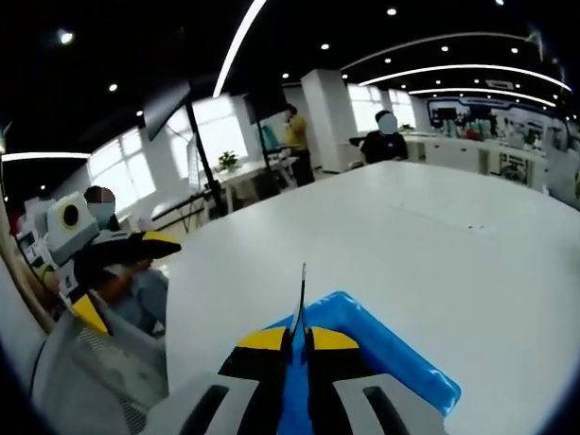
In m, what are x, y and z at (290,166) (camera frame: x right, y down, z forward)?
(-0.002, -0.609, 2.350)

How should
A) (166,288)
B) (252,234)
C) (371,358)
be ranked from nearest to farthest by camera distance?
(371,358) → (252,234) → (166,288)

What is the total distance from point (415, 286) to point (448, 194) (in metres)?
0.420

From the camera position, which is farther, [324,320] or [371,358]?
[324,320]

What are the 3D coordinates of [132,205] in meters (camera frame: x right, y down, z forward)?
(-3.214, -0.302, 3.161)

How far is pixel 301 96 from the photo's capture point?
408.5 cm

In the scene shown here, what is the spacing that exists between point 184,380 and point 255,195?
2705 millimetres

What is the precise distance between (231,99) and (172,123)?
1315 millimetres

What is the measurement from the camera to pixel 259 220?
23.98 inches

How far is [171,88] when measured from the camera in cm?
58.1

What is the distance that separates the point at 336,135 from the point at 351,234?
345.3 centimetres

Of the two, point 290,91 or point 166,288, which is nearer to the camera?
point 166,288

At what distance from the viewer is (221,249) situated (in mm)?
487

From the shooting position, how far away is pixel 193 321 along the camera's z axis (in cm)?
26.2

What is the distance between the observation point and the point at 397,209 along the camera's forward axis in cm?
45.9

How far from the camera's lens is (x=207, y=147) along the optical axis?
3651 mm

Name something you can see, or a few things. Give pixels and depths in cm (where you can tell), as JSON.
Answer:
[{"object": "tweezers", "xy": [302, 295]}, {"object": "container", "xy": [397, 362], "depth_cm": 12.0}]

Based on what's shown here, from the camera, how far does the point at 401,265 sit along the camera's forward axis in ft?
0.908
